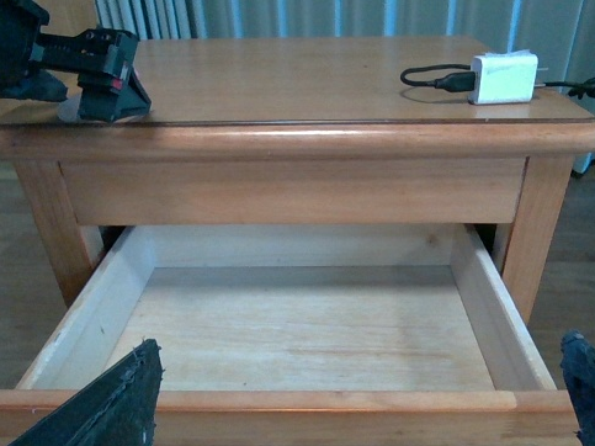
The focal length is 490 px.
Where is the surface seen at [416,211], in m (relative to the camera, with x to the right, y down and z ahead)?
(0.100, -0.010, 0.407)

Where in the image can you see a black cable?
(457, 83)

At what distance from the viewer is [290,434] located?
0.27 meters

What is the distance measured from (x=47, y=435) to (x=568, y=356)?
0.10 m

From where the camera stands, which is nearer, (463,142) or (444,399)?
(444,399)

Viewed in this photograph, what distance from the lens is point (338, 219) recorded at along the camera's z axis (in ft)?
1.36

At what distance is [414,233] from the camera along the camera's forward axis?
518 mm

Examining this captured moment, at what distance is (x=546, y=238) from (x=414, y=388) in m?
0.17

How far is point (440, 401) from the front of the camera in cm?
25.6

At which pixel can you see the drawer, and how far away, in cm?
(288, 407), 25.9 cm

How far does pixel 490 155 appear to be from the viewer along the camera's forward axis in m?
0.37

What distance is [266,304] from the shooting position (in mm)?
492

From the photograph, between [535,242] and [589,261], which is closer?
[535,242]

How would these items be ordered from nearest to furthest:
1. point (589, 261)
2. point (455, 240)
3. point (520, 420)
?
point (520, 420)
point (455, 240)
point (589, 261)

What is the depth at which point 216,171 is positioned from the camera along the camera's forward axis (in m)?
0.40

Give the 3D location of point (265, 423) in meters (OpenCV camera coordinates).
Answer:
(-0.017, 0.109, 0.263)

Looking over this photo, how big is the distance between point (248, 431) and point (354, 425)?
0.06m

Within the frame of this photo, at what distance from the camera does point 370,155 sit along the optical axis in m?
0.38

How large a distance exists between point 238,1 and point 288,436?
127.6 centimetres
